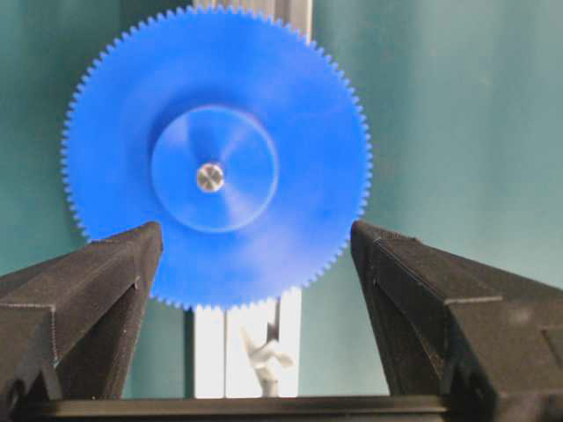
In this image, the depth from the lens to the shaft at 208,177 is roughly 256 mm.
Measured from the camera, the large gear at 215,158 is 270 mm away.
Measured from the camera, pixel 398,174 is 333 mm away.
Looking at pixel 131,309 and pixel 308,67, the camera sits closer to pixel 131,309.
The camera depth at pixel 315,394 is 365 mm.
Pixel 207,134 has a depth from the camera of 269 mm.
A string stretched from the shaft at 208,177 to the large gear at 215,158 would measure 17 mm.
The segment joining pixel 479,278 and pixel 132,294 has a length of 84 mm.
